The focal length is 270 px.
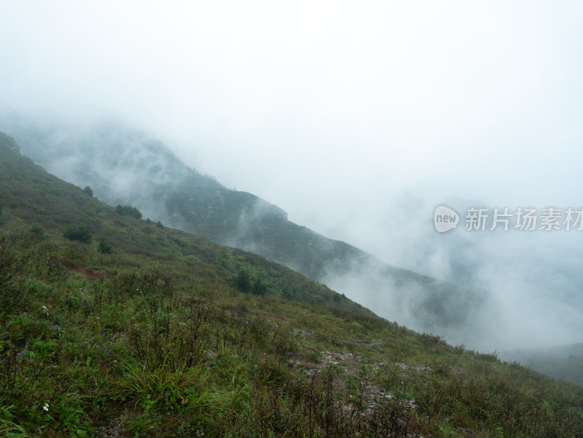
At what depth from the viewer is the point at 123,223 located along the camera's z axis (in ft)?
116

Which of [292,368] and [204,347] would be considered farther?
[292,368]

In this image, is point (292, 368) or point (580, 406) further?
point (580, 406)

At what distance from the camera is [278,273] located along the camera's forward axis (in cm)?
3958

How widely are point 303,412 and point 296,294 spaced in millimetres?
29808

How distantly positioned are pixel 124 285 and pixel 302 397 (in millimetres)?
7157

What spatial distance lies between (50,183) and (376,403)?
53946 millimetres

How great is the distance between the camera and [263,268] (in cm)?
4004

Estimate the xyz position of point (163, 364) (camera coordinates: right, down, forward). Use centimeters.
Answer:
(-180, 205, 369)

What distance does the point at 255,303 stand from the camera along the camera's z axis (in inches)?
706

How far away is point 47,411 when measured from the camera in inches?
107

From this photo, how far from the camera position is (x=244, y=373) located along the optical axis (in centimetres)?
510

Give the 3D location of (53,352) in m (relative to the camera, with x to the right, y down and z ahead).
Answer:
(-3.39, 1.90, 3.72)

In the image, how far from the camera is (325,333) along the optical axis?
46.9 feet

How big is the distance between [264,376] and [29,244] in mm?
14072

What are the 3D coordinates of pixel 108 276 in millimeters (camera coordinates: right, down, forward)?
(-8076, 2542, 11566)

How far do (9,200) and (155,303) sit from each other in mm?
29928

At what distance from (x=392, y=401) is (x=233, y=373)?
12.7 feet

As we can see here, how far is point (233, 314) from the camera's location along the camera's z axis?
1227 centimetres

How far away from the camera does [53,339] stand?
396cm

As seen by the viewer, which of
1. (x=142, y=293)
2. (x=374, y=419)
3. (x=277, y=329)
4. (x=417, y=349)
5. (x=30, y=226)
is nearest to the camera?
(x=374, y=419)

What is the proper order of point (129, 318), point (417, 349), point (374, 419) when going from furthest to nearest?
point (417, 349) > point (129, 318) > point (374, 419)

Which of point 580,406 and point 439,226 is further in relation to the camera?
point 439,226
